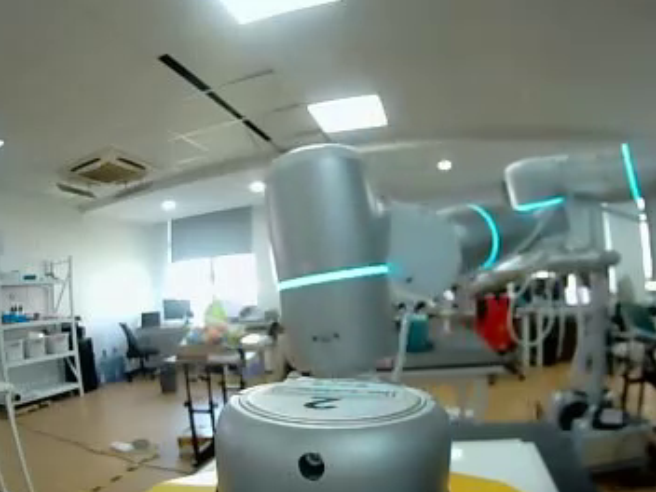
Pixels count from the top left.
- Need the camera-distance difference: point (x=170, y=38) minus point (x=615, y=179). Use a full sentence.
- Point (x=170, y=38) sits deeper in the scene than point (x=615, y=179), by 4.9 ft.
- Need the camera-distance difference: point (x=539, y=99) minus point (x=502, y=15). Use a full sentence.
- Point (x=539, y=99) sits deeper in the scene than point (x=502, y=15), by 3.3 ft.
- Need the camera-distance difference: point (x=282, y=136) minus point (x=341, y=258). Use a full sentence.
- Point (x=282, y=136) sits deeper in the scene than point (x=341, y=258), by 11.5 ft.
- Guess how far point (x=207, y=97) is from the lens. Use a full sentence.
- The camera's distance to point (x=207, y=97) comes out to 9.3 ft.
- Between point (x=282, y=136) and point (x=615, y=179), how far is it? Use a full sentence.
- Taking depth into account, point (x=615, y=179) and point (x=282, y=136) are 11.6 ft apart.
